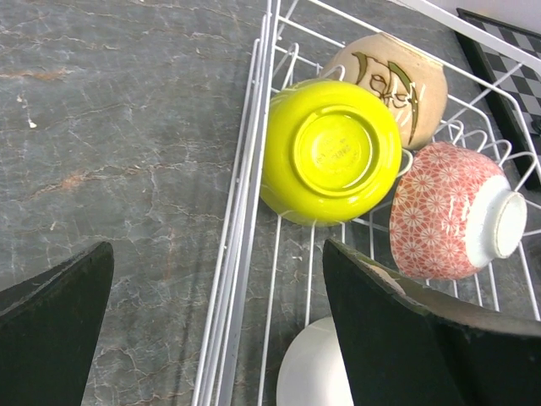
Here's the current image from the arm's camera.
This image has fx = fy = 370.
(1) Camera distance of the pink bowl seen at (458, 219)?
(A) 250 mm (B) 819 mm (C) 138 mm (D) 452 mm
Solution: A
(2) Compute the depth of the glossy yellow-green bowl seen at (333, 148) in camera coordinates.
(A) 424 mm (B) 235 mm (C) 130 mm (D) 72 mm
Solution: B
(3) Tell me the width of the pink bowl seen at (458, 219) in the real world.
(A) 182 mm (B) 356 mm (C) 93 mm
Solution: C
